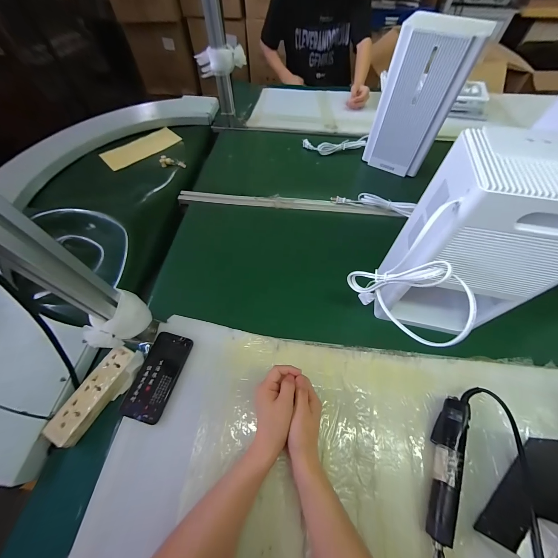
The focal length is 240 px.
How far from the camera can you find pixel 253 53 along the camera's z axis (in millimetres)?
1657

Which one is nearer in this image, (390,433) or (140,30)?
(390,433)

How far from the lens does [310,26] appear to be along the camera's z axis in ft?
3.76

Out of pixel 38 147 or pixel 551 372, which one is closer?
pixel 551 372

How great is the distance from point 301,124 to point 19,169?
42.84 inches

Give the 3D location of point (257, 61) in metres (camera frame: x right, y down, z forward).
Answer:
(-0.150, -1.534, 1.688)

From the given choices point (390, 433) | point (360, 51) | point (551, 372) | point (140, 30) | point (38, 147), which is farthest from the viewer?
point (140, 30)

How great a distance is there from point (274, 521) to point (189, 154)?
1076 millimetres

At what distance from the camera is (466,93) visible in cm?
99.0

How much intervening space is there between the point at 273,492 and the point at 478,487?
0.33 metres

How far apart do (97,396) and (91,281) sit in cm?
23.3

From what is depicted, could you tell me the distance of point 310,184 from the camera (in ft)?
2.90

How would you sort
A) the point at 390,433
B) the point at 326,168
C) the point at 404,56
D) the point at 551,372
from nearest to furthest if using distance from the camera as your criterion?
the point at 390,433
the point at 551,372
the point at 404,56
the point at 326,168

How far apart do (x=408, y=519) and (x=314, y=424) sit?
198mm

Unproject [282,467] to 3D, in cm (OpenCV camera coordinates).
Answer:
(0.5, 31.3, 40.0)

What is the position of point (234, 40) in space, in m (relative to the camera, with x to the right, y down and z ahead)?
(-0.293, -1.554, 1.562)

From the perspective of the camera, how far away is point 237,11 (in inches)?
57.41

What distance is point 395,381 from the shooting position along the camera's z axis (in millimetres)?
462

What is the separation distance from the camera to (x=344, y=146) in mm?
873

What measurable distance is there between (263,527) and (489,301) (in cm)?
53.8

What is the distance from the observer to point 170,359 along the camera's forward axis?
47.7 centimetres

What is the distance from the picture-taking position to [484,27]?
532 mm

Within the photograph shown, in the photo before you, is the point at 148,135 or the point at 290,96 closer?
the point at 148,135
